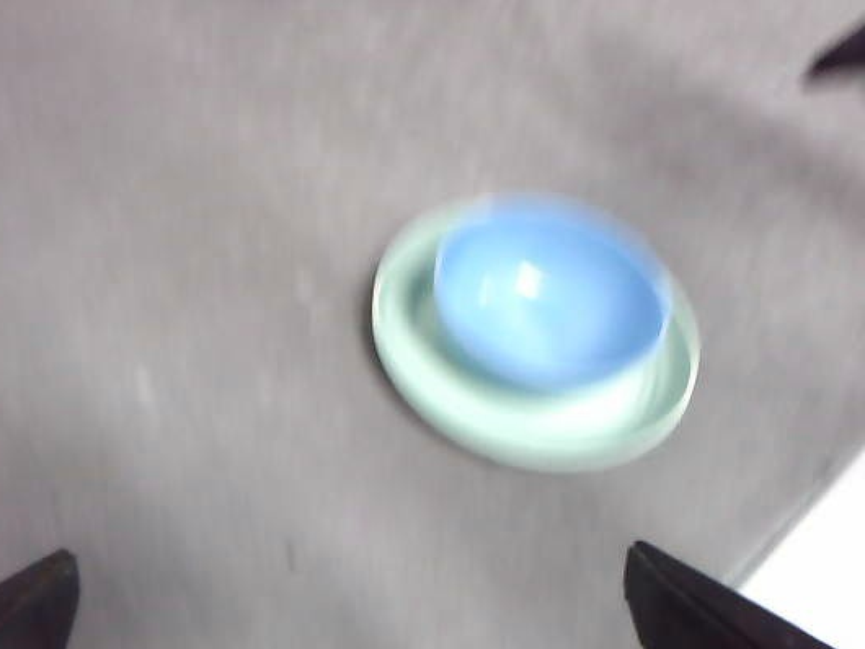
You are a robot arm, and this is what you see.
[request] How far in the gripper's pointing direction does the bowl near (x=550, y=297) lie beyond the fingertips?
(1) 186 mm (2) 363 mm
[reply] 2
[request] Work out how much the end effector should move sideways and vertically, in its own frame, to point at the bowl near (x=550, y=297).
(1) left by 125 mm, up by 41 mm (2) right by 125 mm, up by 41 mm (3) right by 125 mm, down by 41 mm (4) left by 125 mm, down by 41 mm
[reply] 3
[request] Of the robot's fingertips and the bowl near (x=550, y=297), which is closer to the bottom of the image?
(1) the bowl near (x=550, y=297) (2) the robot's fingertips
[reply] 2
